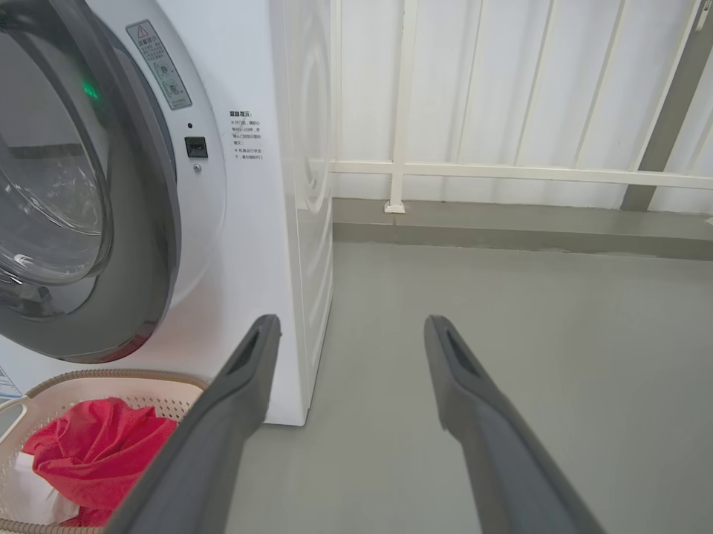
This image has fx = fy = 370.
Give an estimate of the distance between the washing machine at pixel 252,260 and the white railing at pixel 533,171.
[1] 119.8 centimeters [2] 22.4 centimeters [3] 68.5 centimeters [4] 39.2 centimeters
[1] 119.8 centimeters
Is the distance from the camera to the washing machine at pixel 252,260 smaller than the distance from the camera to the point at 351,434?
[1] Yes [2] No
[1] Yes
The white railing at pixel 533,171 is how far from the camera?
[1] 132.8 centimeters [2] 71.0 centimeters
[1] 132.8 centimeters
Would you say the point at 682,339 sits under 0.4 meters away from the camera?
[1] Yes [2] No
[2] No
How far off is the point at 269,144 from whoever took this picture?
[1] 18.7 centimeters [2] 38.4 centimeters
[2] 38.4 centimeters
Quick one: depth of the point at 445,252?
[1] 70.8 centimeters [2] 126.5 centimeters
[2] 126.5 centimeters
